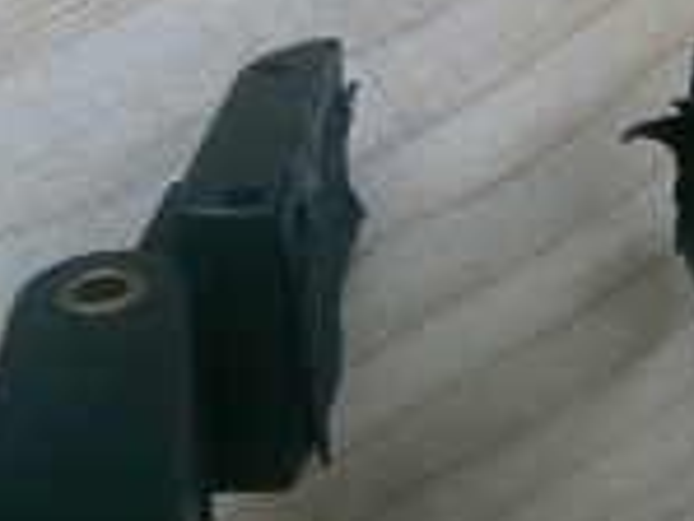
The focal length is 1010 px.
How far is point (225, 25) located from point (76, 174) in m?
0.024

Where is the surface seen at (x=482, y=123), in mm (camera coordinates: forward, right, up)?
(113, 16, 16)

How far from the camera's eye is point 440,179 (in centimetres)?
11.2

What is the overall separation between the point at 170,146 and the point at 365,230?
23 mm

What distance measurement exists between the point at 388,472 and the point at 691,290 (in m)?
0.038

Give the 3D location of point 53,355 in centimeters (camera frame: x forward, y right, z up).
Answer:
(6.8, -1.8, -0.6)

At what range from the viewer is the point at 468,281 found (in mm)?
108

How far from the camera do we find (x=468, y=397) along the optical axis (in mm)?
105

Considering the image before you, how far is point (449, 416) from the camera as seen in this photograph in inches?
4.12

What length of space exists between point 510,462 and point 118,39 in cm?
6.3

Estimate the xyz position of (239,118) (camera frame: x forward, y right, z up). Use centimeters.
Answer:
(8.6, -0.9, 1.2)

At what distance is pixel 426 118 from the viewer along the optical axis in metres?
0.113

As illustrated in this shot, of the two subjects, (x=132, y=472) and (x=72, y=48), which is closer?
(x=132, y=472)

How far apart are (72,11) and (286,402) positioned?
2.40 inches

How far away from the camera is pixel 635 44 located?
11.6 centimetres

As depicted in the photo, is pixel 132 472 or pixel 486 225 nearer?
pixel 132 472

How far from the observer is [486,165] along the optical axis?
112 mm

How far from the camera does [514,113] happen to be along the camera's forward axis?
0.373 feet

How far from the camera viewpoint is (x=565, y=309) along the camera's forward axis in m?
0.108

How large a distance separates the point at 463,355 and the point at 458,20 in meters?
0.040
